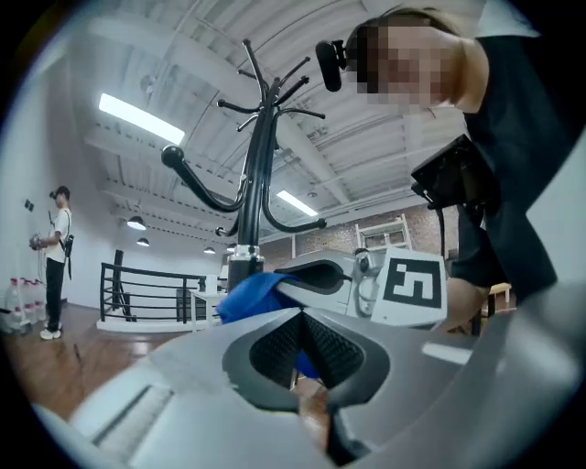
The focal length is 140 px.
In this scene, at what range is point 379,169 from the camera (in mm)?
2488

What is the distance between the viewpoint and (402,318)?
9.3 centimetres

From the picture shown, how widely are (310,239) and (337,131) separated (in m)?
2.945

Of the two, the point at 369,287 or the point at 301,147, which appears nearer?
the point at 369,287

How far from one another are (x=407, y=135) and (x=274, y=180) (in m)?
2.641

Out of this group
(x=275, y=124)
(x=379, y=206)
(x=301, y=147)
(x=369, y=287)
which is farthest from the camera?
(x=379, y=206)

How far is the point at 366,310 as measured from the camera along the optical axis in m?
0.126

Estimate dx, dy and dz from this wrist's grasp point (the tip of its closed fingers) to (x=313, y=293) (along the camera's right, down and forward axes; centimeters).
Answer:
(1.2, 1.4, 4.9)

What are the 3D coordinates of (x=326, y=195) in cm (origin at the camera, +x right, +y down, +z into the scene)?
(75.5, -108.3, 343.3)

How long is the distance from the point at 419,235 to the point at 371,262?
3.488 meters

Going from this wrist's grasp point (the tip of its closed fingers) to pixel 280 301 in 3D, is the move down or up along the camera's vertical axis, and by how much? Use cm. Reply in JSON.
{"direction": "down", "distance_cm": 3.3}

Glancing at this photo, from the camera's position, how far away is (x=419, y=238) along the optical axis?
245.4cm

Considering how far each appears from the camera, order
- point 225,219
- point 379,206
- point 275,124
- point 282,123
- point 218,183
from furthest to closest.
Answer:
1. point 225,219
2. point 379,206
3. point 218,183
4. point 282,123
5. point 275,124

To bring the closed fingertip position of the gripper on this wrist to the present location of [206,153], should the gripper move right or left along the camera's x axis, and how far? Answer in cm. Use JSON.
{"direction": "left", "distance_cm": 160.3}

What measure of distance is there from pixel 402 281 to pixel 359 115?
2.334 m

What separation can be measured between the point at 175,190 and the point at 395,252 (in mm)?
3655

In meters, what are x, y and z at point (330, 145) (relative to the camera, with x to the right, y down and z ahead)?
(0.559, -1.526, 2.003)

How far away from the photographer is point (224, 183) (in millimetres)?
2698

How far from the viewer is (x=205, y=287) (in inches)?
61.68

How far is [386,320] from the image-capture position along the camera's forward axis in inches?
3.94

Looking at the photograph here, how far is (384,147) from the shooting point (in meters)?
1.946

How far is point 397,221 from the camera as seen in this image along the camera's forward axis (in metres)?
2.301

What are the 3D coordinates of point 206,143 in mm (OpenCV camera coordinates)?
(-1479, -1544, 1769)

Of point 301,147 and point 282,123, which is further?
point 301,147

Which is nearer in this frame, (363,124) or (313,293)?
(313,293)

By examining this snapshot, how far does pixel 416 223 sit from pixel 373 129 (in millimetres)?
2223

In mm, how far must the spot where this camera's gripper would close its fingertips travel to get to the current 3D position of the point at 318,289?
57
